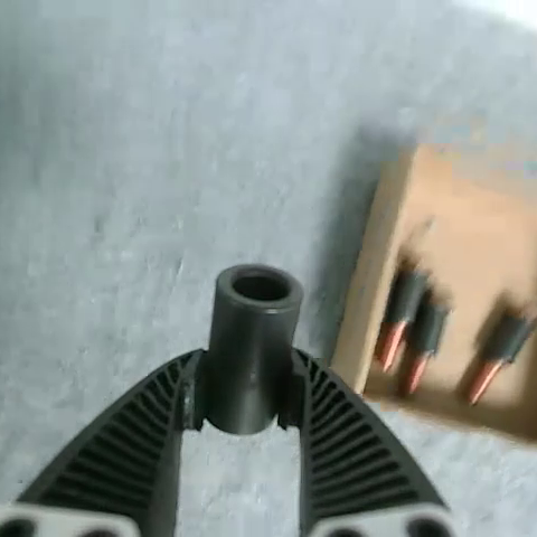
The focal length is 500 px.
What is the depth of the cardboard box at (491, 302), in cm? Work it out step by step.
Real size ≈ 16.6 cm
Edge pixels: (462, 425), (520, 181)
Apparent size = √((520 − 462)² + (425 − 181)²) = 251 px
Distance from the camera = focal length × real size ÷ apparent size = 500 × 16.6 ÷ 251 = 33.1 cm
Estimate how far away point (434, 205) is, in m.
0.333
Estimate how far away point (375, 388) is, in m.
0.309
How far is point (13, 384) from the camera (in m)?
0.275
